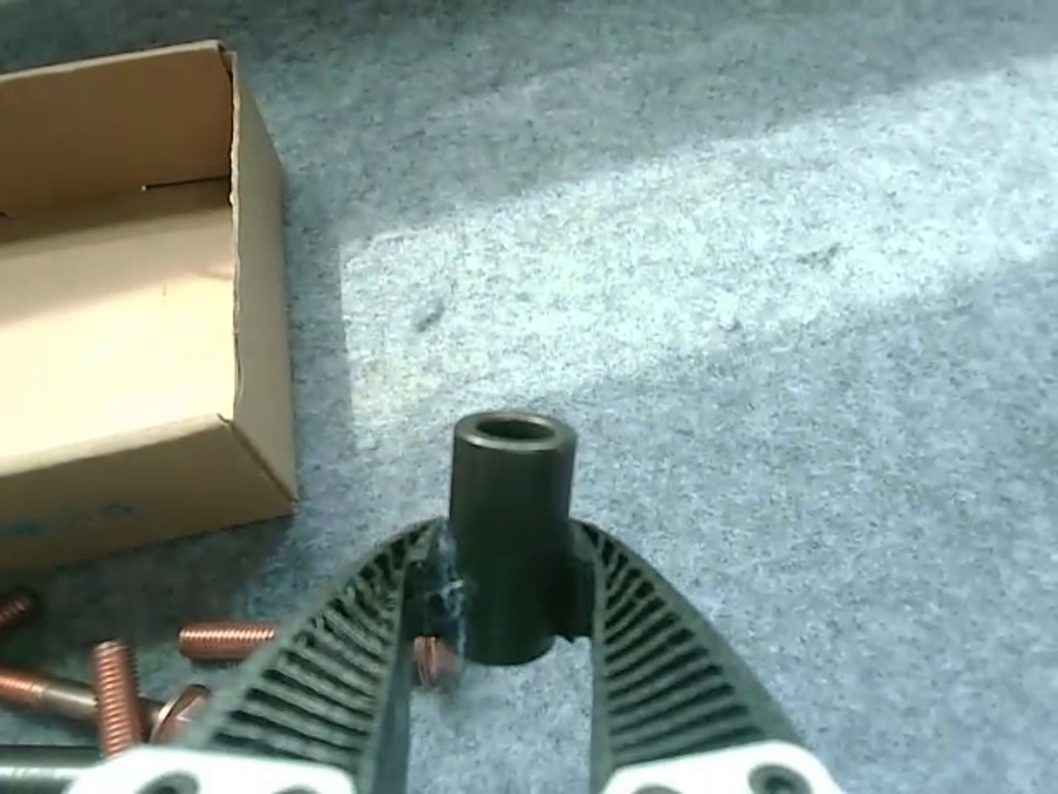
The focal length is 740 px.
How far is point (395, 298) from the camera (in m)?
0.258
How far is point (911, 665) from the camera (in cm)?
19.2
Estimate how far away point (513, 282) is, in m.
0.260
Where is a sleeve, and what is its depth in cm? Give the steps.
Location: (514, 530)
Opposite edges: (509, 412), (520, 663)
Size in the image = √((520 - 509)² + (663 - 412)²) = 251 px
True size ≈ 4.0 cm
Depth = focal length × true size / size in the image = 740 × 4.0 / 251 = 11.8 cm
